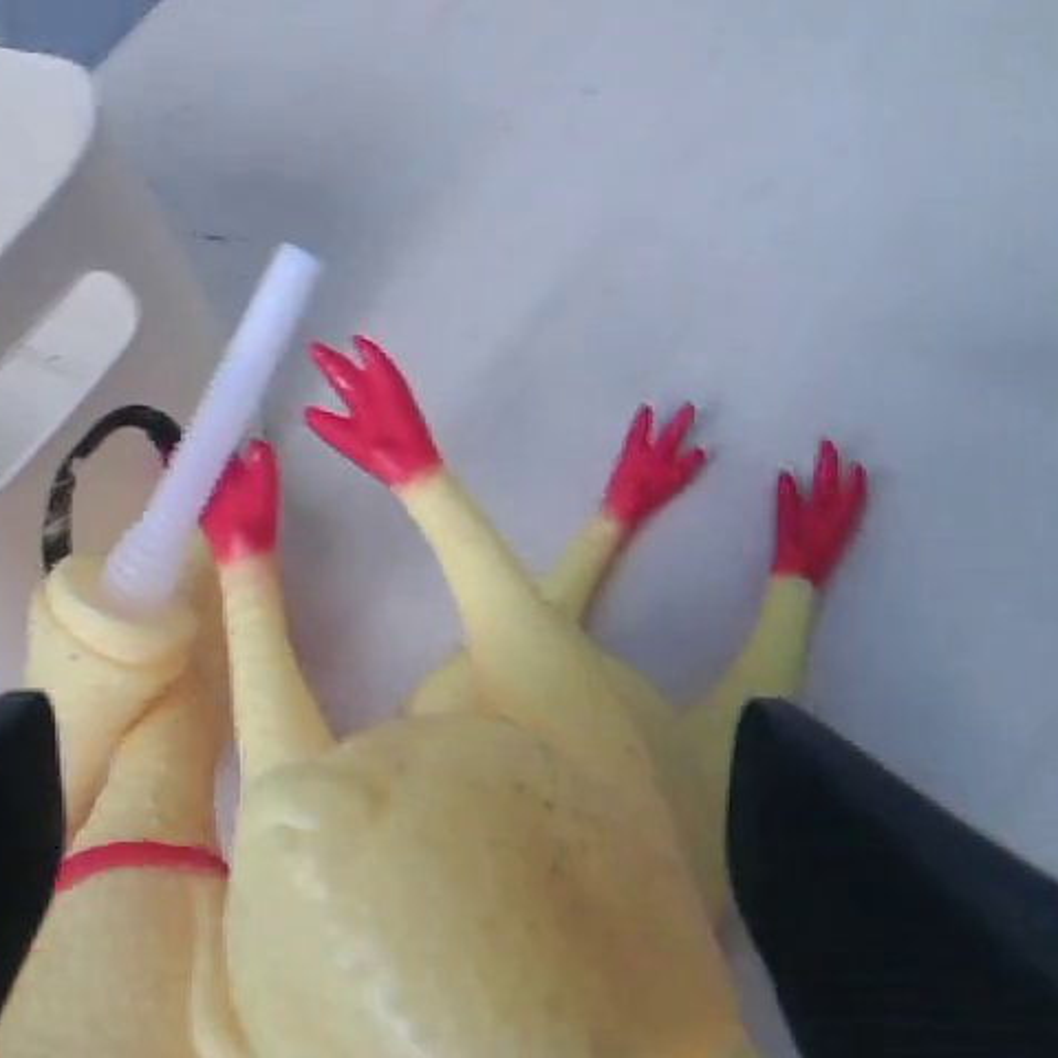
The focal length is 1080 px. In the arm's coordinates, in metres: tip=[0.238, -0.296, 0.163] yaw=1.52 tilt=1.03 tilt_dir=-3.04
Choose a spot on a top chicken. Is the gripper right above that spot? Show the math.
Top chicken: at (479, 794)
Where the gripper would land: (476, 899)
Error right in the image ~ 0.001 m
Error up in the image ~ 0.016 m
Image right, in the arm's axes = (cos(yaw), sin(yaw)) = (cos(1.52), sin(1.52)) = (0.051, 0.999)
Image up, in the arm's axes = (-sin(yaw), cos(yaw)) = (-0.999, 0.051)
Move = error right * image right + error up * image up = 0.001 * (0.051, 0.999) + 0.016 * (-0.999, 0.051) = (-0.016, 0.002) m
Target = tip + move = (0.238, -0.296) + (-0.016, 0.002) = (0.222, -0.294) m
Distance to move = sqrt((-0.016)**2 + 0.002**2) = 0.016 m
Lined up (within 0.02 m)? 0.016 < 0.02, so yes
